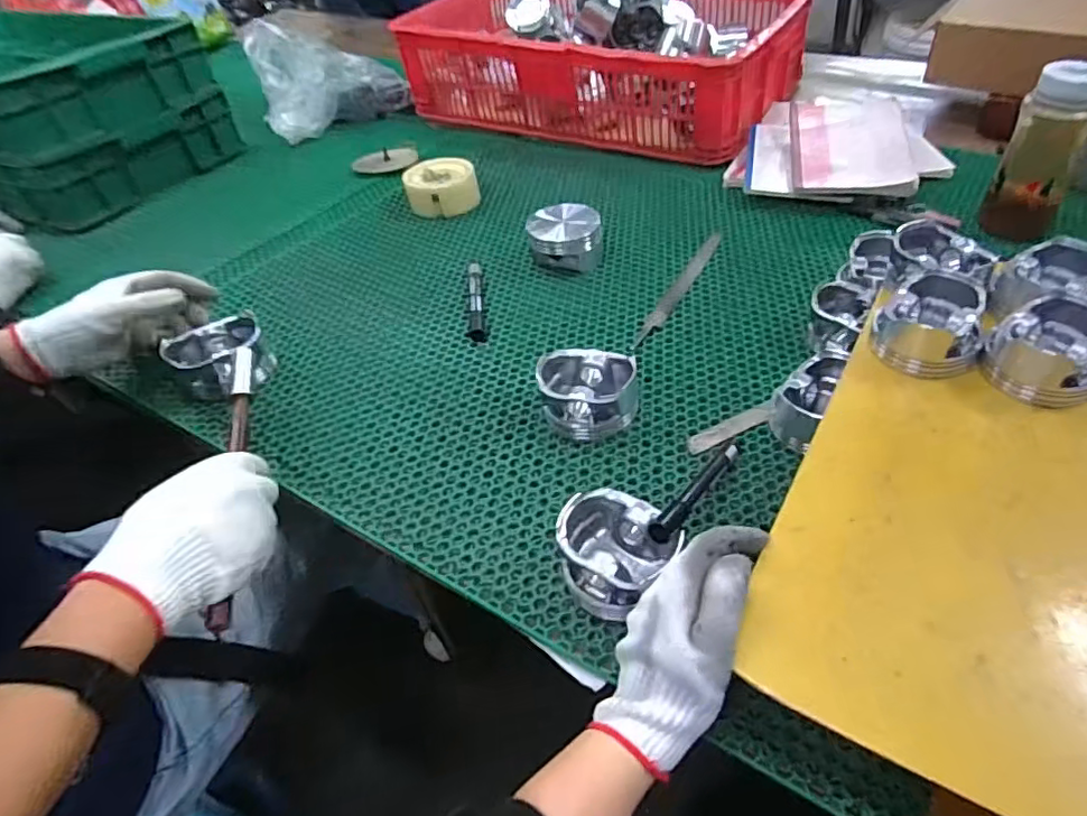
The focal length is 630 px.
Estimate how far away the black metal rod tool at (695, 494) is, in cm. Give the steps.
Opposite edges: (739, 449), (652, 539)
Actual size parallel to the image plane ≈ 9.5 cm
Size in pixels = sqrt((739 - 652)^2 + (539 - 449)^2) = 125 px
Distance = focal length * actual size / size in pixels = 630 * 9.5 / 125 = 47.9 cm
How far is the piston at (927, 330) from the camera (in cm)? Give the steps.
Opposite edges: (870, 329), (981, 329)
Actual size parallel to the image plane ≈ 9.2 cm
Size in pixels = 981 - 870 = 111 px
Distance = focal length * actual size / size in pixels = 630 * 9.2 / 111 = 52.2 cm
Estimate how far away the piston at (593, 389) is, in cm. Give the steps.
Opposite edges: (536, 386), (639, 386)
Actual size parallel to the image plane ≈ 9.3 cm
Size in pixels = 639 - 536 = 103 px
Distance = focal length * actual size / size in pixels = 630 * 9.3 / 103 = 56.9 cm
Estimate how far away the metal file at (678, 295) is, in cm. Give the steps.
Opposite edges: (721, 233), (632, 351)
Actual size parallel to the image plane ≈ 16.8 cm
Size in pixels = sqrt((721 - 632)^2 + (351 - 233)^2) = 148 px
Distance = focal length * actual size / size in pixels = 630 * 16.8 / 148 = 71.5 cm
